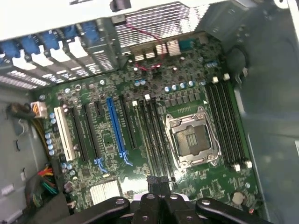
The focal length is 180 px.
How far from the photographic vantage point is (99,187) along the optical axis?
0.961 ft

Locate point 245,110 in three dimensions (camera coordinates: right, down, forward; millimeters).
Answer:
(157, -5, 299)

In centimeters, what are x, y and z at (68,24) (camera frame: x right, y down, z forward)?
(-6.8, -7.7, 15.5)

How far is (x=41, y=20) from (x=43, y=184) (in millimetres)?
214

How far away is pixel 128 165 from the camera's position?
0.991 feet

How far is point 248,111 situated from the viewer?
29.2 centimetres

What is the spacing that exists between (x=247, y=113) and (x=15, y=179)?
0.341 m

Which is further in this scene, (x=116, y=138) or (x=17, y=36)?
(x=116, y=138)

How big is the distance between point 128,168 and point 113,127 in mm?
72

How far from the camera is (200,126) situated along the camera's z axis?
30.6cm

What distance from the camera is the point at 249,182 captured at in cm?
31.2

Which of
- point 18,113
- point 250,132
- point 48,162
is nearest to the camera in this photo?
point 18,113

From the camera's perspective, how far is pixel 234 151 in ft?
1.009

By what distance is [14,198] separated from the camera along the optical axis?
213 millimetres

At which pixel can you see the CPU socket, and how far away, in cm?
(192, 140), 30.7 cm

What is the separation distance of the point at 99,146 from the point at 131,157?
0.055 metres

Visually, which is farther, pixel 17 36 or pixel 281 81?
pixel 281 81

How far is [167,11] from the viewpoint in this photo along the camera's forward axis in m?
0.202
